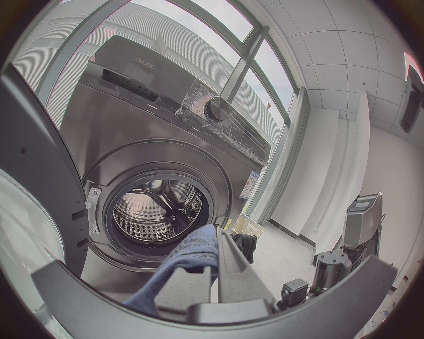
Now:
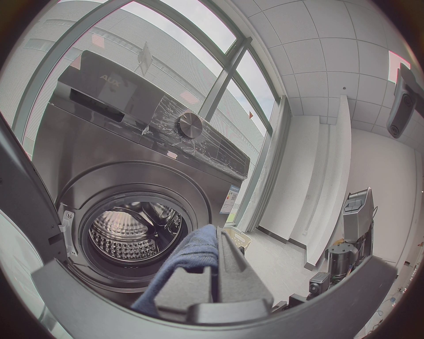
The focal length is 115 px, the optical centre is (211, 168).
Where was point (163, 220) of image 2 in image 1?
[181, 204]
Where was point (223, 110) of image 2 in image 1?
[239, 100]
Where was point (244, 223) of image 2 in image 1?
[256, 214]
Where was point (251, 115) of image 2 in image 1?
[269, 106]
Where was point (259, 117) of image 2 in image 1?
[277, 108]
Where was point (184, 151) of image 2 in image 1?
[212, 133]
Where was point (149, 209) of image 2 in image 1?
[169, 193]
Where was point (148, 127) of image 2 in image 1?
[181, 108]
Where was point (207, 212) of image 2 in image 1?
[228, 195]
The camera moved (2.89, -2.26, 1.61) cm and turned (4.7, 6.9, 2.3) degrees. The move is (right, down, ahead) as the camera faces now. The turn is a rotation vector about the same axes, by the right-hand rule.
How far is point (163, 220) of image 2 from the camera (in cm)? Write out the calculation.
Same point in image 1: (181, 204)
Lens distortion: too large to triangulate
Depth ≈ 55.5 cm
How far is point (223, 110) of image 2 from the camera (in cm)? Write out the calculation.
Same point in image 1: (239, 100)
Lens distortion: too large to triangulate
Depth ≈ 119.0 cm
